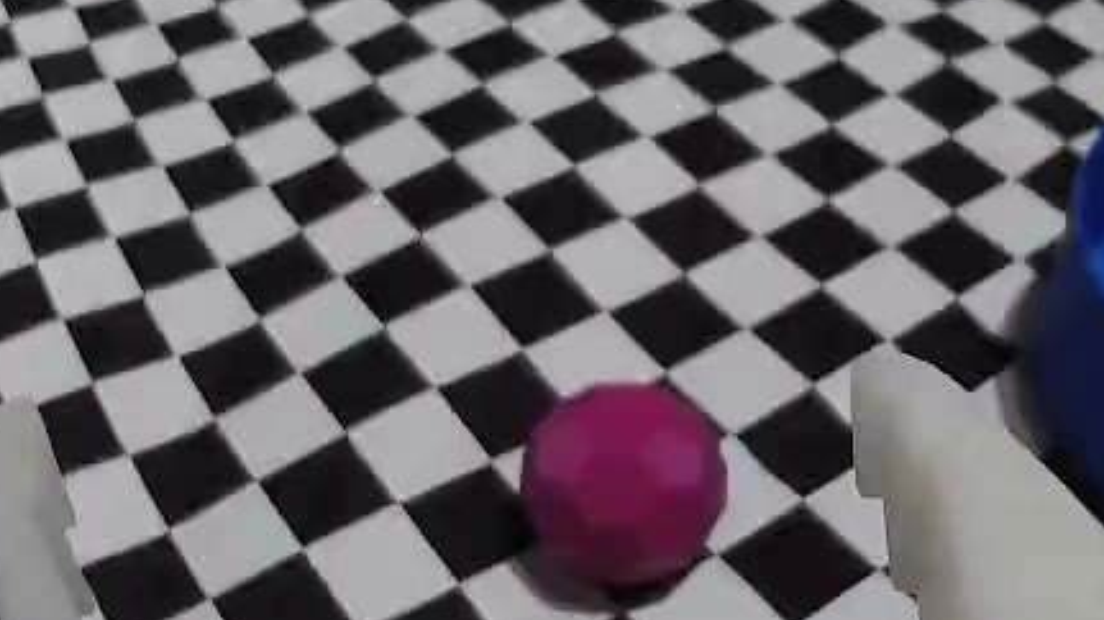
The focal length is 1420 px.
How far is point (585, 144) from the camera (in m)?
0.325
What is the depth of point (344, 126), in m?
0.326
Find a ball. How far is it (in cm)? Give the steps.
Location: (623, 480)
Edges: (521, 486), (726, 486)
Size in the image = 726 − 521 = 205 px
True size ≈ 3.3 cm
Distance from the camera = focal length × true size ÷ size in the image = 1420 × 3.3 ÷ 205 = 22.9 cm
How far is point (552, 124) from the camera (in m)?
0.331
